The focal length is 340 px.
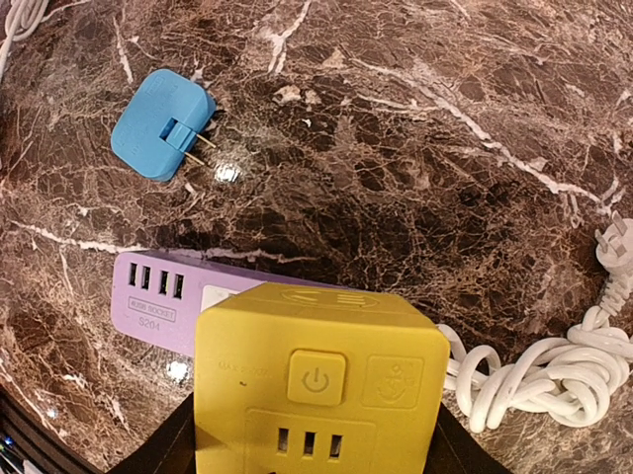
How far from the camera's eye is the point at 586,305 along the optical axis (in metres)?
0.16

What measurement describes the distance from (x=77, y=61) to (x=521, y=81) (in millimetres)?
345

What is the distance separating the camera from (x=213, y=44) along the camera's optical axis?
0.20 m

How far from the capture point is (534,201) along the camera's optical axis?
167 millimetres

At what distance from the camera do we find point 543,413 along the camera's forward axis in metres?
0.16

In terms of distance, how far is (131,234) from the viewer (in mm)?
206

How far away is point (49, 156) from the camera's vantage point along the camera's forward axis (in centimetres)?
22.2

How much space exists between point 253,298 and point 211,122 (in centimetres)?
14.7

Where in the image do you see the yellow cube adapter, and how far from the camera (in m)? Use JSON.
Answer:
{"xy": [316, 380], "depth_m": 0.069}

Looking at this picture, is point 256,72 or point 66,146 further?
point 66,146

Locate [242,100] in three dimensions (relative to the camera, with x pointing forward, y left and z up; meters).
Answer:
(0.195, 0.040, 0.085)

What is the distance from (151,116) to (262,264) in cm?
11.6

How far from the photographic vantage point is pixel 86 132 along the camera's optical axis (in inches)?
8.49

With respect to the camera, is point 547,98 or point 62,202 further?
point 62,202

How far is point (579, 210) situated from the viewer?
162mm

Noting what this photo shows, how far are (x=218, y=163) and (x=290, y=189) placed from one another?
0.05 metres

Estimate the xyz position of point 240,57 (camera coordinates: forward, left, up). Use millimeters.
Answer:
(196, 43, 117)
